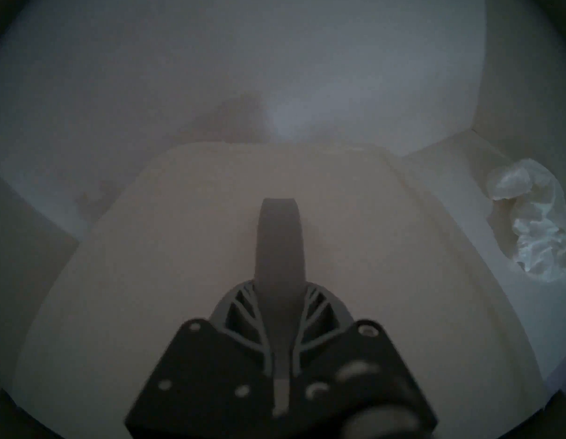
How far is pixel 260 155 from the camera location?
0.891 ft

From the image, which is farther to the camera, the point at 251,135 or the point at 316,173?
the point at 251,135

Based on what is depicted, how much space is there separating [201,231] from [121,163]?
288mm

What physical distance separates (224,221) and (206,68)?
0.243 m

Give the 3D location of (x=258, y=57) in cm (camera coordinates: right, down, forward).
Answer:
(-3.5, -23.1, 30.3)

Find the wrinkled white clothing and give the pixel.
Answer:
(537, 223)

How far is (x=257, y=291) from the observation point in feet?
0.355

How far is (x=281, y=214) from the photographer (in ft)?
0.465

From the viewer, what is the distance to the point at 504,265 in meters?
0.305

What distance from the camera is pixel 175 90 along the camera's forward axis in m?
0.306

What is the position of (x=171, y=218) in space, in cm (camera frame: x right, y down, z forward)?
(-10.1, -0.1, 20.1)

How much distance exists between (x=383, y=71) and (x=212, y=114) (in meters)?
0.300

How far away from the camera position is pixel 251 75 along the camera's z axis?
1.047 feet

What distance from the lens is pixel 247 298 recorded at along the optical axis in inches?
4.00

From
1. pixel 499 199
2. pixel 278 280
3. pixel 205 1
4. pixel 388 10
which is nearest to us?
pixel 278 280

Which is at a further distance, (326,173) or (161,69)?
(161,69)

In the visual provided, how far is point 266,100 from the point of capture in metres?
0.353

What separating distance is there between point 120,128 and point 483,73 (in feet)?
2.336
